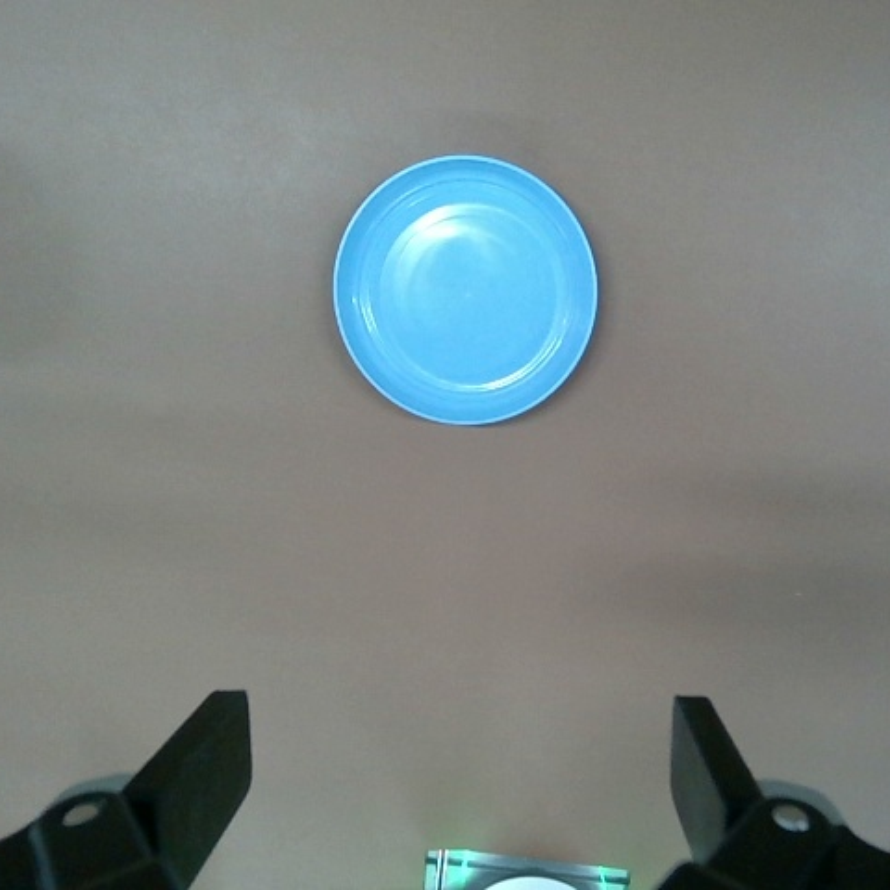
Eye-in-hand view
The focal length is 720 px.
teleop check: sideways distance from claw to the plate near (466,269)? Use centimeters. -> 2.2 cm to the left.
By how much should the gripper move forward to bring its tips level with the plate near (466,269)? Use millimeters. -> About 400 mm.
